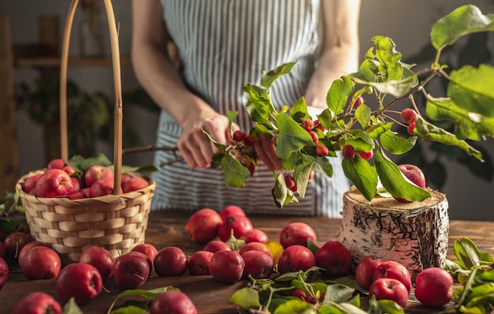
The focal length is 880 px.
Which is nearest the camera out of the red apple near x=78, y=282 and the wooden shelf?
Answer:
red apple
Give the 3D distance separating the green leaf near x=443, y=136 and the red apple near x=78, y=282. (in centimetres) Number only.
Answer:
55
What's your best estimate of how long the birch log is? (in centimetres) Number only.
Answer:
16
